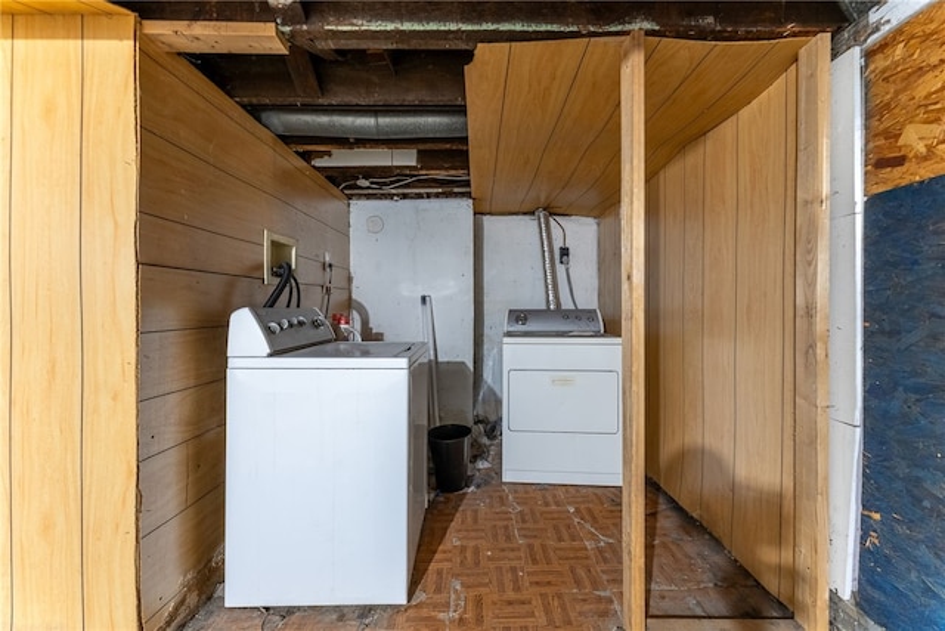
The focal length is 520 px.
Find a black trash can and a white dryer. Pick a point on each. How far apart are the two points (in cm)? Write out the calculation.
Black trash can: at (449, 455), depth ≈ 303.5 cm
White dryer: at (561, 399), depth ≈ 318.0 cm
Difference in the image plane ≈ 74.5 cm
Depth difference = 318.0 − 303.5 = 14.5 cm
Straight-line distance = √(difference in the image plane² + depth difference²) = √(74.5² + 14.5²) = 75.9 cm
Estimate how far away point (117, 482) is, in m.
1.779
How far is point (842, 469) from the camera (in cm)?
184.5
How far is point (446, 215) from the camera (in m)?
3.989
